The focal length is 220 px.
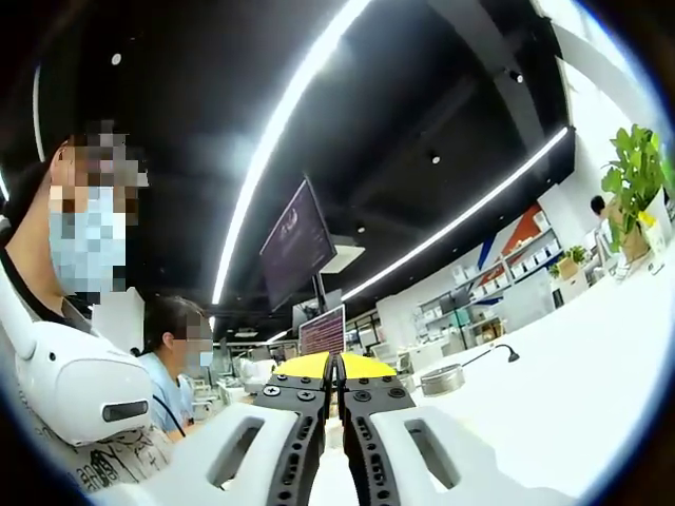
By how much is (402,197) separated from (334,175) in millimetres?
1073

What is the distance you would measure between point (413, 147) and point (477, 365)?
2352 mm

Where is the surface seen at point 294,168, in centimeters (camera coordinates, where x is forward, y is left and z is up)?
(226.0, 43.5, 90.8)

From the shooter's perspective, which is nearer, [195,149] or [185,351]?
[185,351]

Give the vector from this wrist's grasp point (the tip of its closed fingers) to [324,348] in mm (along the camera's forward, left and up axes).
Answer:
(657, 52, -308)

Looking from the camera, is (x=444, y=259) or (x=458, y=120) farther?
(x=444, y=259)

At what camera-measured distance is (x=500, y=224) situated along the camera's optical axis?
406.9cm

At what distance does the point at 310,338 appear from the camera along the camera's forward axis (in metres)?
0.89

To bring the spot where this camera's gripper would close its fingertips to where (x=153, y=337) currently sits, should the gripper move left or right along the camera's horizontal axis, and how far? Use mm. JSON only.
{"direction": "left", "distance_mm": 503}

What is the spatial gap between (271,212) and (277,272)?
1.89m

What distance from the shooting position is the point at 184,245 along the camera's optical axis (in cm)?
281.7

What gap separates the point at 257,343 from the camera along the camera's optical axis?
516.2cm

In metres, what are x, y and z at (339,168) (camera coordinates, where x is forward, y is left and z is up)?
(2.371, -0.045, 0.941)

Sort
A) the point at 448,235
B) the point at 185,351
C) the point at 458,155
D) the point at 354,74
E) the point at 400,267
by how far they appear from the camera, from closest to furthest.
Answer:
the point at 185,351 → the point at 354,74 → the point at 458,155 → the point at 448,235 → the point at 400,267

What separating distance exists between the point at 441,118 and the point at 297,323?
2677 millimetres

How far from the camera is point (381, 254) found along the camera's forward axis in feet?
13.69

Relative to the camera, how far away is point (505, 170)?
268.5cm

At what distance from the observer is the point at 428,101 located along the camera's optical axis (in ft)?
5.74

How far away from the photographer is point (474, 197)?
3191 mm

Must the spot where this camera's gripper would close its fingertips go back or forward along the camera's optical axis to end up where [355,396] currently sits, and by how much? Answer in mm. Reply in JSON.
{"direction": "back", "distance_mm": 61}

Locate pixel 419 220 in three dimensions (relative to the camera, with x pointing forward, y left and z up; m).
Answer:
(3.499, -1.400, 0.521)

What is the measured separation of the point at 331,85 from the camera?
5.085ft

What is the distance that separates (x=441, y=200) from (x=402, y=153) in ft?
4.12

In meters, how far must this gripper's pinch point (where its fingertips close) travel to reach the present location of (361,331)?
5.44

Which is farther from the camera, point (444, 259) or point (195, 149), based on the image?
point (444, 259)

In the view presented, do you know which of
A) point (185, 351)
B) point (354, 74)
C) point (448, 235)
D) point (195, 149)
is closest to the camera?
point (185, 351)

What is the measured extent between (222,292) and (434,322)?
480.4 cm
